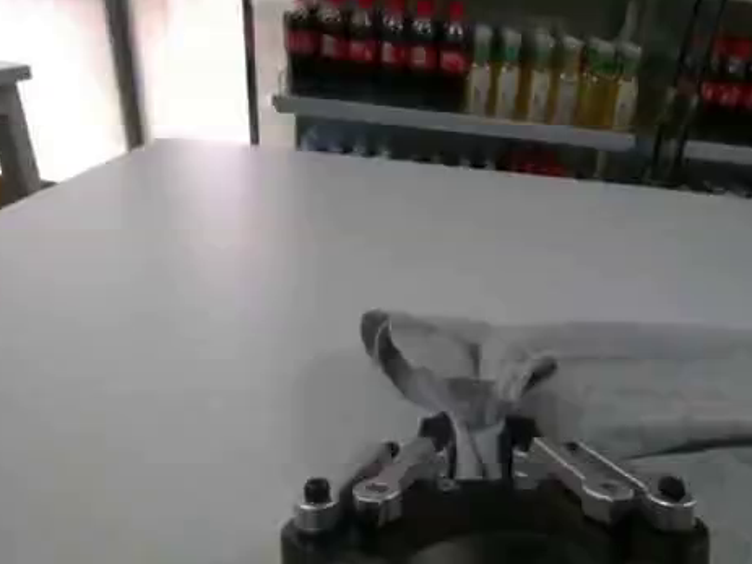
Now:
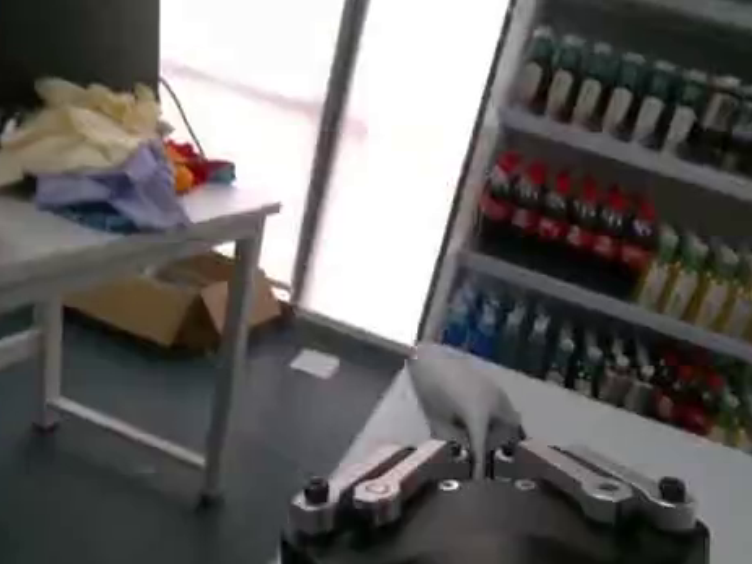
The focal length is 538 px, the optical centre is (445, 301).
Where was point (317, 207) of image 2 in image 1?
[133, 102]
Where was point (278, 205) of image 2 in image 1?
[25, 68]
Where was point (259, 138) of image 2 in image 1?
[35, 34]
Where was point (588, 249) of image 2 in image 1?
[406, 65]
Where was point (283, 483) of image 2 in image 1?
hidden
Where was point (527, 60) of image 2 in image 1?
out of view
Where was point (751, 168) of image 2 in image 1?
out of view
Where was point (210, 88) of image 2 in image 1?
out of view
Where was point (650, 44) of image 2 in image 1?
out of view
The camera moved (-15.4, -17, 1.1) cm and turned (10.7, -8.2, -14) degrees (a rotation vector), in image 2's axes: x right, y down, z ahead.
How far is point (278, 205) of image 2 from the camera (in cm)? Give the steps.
Match in image 1: (25, 68)
Lens distortion: small
Corrected for the turn = (25, 68) rotated by (-10.7, 8.2, 14) degrees = (205, 122)
Parallax in y = 122 − 205 = -83 px
Pixels from centre = 122 − 301 = -179 px
Depth = (focal length × move down − pixels from centre × move ahead) ÷ parallax = (538 × (-17) − (-179) × 1.1) ÷ (-83) = (-9146 − (-196.9)) ÷ (-83) = -8949.1 ÷ (-83) = 107.8 cm
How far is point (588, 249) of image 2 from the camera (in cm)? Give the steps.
Match in image 1: (406, 65)
Lens distortion: small
Corrected for the turn = (406, 65) rotated by (-10.7, 8.2, 14) degrees = (526, 182)
Parallax in y = 182 − 249 = -67 px
Pixels from centre = 182 − 301 = -119 px
Depth = (focal length × move down − pixels from centre × move ahead) ÷ parallax = (538 × (-17) − (-119) × 1.1) ÷ (-67) = (-9146 − (-130.9)) ÷ (-67) = -9015.1 ÷ (-67) = 134.6 cm
